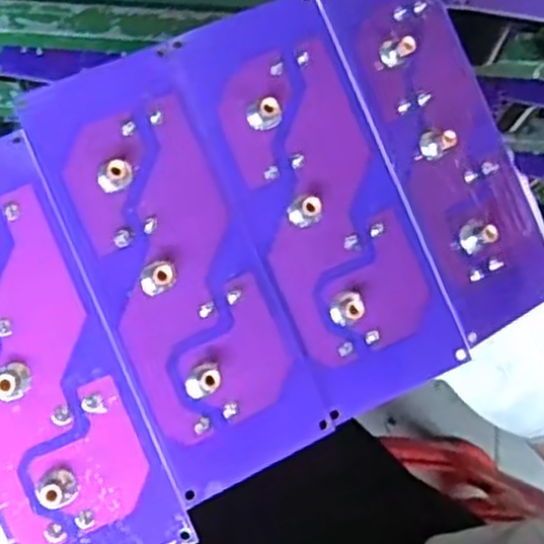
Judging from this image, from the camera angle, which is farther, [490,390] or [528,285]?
[490,390]

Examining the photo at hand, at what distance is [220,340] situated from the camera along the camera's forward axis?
251 mm

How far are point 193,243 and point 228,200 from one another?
18 mm

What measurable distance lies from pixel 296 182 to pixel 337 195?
0.015 metres

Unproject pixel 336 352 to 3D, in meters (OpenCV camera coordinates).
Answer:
(0.021, 0.026, 0.261)

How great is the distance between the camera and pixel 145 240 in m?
0.245

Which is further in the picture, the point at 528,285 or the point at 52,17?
the point at 52,17

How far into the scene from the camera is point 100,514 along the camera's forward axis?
24.3cm

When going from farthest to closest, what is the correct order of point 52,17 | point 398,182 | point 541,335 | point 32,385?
point 52,17, point 541,335, point 398,182, point 32,385

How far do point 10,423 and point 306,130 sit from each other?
0.439 ft

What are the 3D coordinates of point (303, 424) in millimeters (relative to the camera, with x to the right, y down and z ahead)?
(10, 49, 257)

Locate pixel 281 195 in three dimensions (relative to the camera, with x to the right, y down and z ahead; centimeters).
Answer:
(0.3, -2.6, 25.8)

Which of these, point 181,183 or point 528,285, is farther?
point 528,285

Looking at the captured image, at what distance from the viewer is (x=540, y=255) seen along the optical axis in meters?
0.293

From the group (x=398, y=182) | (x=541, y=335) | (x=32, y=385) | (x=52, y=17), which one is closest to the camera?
(x=32, y=385)

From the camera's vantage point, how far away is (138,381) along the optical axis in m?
0.242

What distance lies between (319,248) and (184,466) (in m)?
0.082

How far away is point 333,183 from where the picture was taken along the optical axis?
0.262 metres

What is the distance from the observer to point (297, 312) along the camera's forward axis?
258 millimetres

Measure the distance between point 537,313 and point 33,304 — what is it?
0.677 feet

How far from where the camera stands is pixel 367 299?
0.868 feet

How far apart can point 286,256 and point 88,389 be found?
7.6 centimetres

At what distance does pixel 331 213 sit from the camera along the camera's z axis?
262mm
